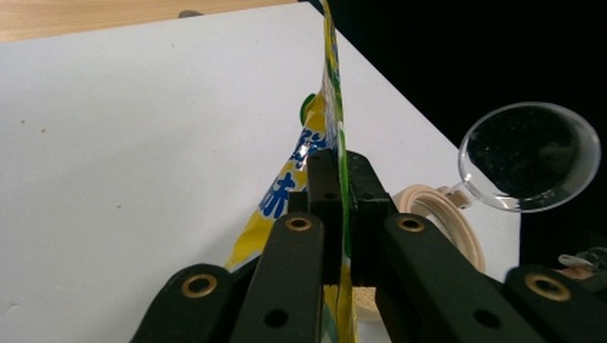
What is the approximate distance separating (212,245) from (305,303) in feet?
0.598

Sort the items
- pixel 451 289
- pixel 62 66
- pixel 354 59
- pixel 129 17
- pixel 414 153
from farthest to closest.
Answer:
pixel 354 59 → pixel 414 153 → pixel 129 17 → pixel 62 66 → pixel 451 289

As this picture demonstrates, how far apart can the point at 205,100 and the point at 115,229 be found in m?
0.142

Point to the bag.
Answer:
(329, 107)

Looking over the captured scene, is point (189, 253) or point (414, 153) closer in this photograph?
point (189, 253)

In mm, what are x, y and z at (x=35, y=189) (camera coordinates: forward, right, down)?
(182, -159, 10)

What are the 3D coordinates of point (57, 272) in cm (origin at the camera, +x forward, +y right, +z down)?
(16.7, -13.3, 5.5)

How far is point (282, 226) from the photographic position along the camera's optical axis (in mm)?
74

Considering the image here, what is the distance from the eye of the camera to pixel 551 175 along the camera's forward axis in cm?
21.4

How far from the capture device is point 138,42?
285mm

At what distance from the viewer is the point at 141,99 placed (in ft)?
0.831

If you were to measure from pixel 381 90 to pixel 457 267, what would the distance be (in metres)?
0.460

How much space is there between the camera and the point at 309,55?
0.431 m

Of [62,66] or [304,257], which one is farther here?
[62,66]

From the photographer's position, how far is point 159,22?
1.027 feet

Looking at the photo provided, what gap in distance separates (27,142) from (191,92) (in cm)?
12.8

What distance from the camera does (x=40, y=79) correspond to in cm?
21.9

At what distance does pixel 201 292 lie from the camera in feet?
0.189
